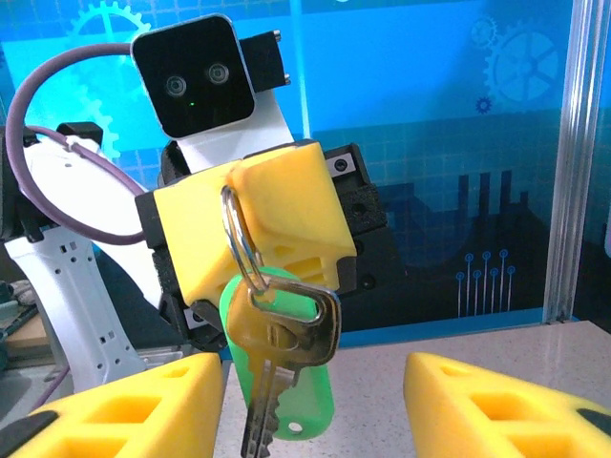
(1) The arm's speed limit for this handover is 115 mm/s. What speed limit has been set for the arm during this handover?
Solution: The arm's speed limit is 115 mm/s.
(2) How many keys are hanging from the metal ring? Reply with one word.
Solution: One
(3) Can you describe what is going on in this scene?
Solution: Another robot arm with a yellow gripper and a black camera unit is holding a metal key on a ring with a green tag. The yellow fingers of the gripper carrying this camera are at the bottom of the view, on either side of the key. Behind them is a pale speckled surface and a blue panel decorated with gears and a factory skyline.
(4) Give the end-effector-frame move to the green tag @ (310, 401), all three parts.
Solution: left: 0 mm, down: 5 mm, back: 5 mm
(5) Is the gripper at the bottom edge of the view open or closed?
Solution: It is open.
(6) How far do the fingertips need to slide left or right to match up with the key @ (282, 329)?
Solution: left: 7 mm
